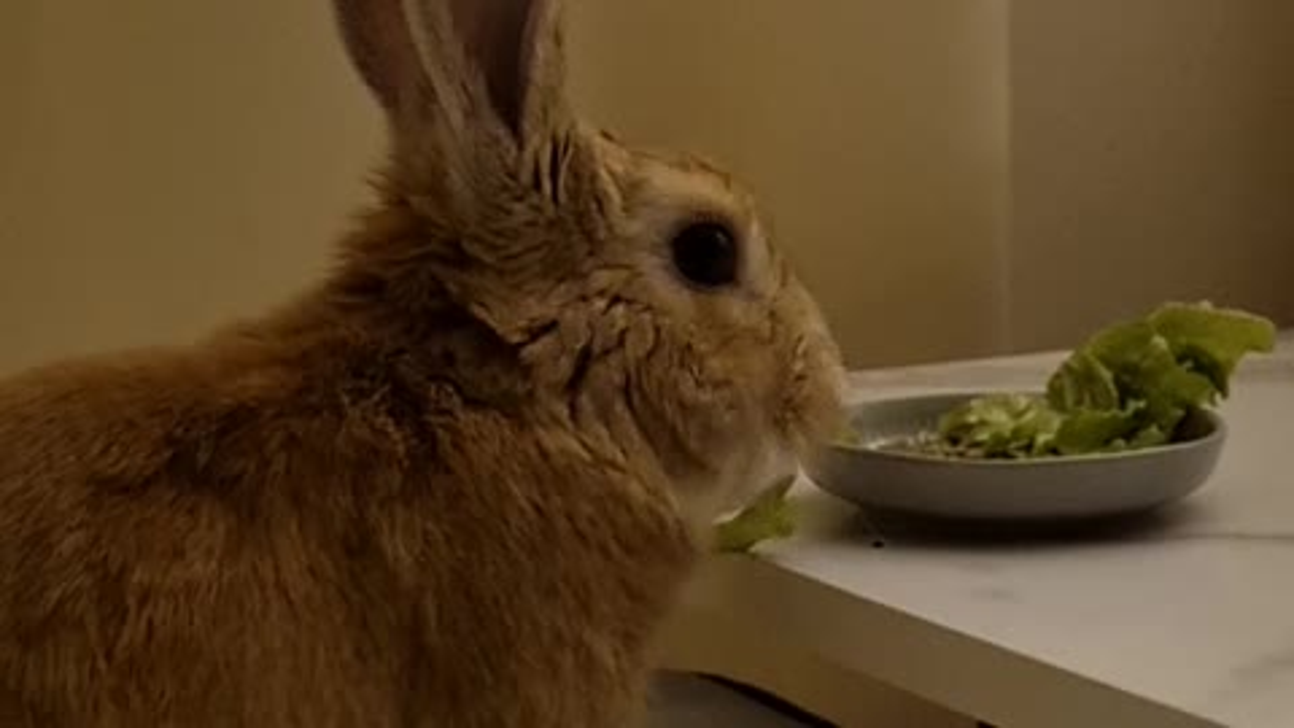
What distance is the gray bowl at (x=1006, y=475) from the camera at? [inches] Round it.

49in

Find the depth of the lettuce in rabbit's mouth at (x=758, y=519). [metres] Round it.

1.25m

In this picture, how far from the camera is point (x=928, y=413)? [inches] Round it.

54in

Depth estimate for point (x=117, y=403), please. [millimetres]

1019mm

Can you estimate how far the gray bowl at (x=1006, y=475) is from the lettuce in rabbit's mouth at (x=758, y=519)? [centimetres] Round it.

8cm

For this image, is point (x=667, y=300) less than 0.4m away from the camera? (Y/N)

N

